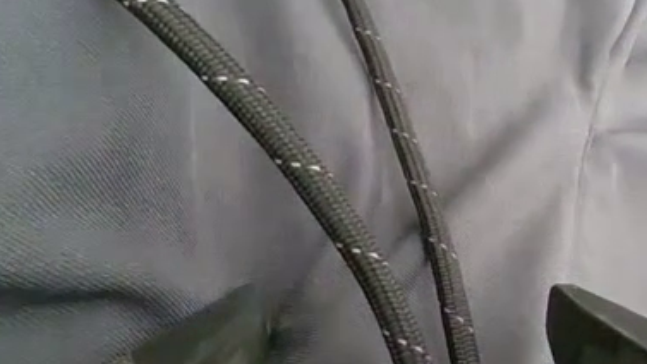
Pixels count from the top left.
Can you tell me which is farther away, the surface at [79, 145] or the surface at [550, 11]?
the surface at [550, 11]

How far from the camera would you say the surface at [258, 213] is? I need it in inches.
4.4 in

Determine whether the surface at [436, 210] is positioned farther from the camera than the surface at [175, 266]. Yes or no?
yes

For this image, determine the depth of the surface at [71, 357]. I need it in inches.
3.5 in

